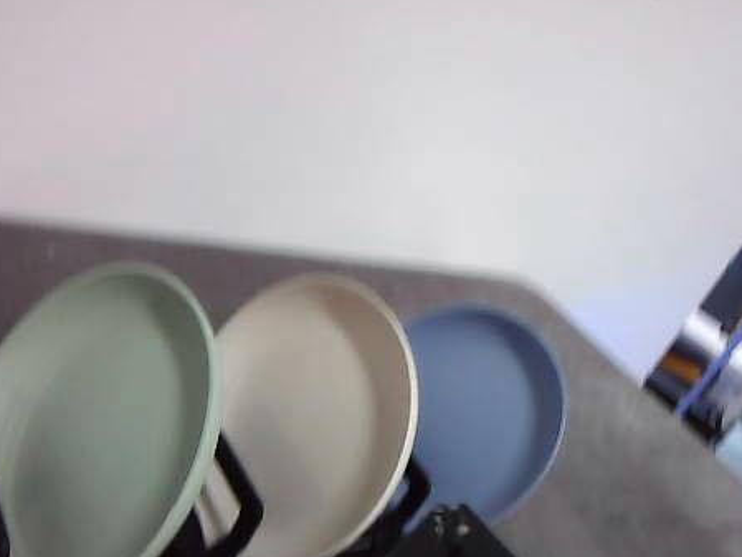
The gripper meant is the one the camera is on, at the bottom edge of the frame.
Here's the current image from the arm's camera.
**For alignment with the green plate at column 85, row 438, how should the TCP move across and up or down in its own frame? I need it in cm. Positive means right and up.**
-20.9, -11.2

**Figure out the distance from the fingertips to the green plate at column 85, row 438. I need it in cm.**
36.5

